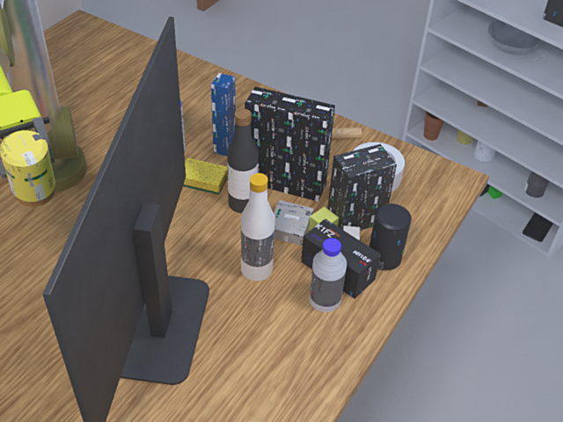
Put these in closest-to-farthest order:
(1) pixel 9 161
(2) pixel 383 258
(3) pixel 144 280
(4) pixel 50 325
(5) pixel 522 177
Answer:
(1) pixel 9 161 < (3) pixel 144 280 < (4) pixel 50 325 < (2) pixel 383 258 < (5) pixel 522 177

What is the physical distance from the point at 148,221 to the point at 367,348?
0.453 metres

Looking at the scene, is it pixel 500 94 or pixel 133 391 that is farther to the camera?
pixel 500 94

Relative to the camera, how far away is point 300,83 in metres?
3.013

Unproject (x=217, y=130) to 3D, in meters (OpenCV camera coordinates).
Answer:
(-0.136, -0.171, 1.547)

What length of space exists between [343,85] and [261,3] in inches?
28.85

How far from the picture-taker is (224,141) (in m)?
1.564

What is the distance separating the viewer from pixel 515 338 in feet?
7.069

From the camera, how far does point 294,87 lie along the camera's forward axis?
299.0 centimetres

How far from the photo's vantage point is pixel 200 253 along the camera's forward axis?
1.393 metres

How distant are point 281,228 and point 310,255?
9.3 centimetres

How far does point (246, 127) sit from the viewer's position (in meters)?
1.337

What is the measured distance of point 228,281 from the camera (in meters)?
1.348

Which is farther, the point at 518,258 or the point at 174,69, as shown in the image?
the point at 518,258

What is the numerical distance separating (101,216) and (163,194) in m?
0.322

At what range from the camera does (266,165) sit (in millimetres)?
1481

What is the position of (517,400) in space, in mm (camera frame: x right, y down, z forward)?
(654, 525, 2011)
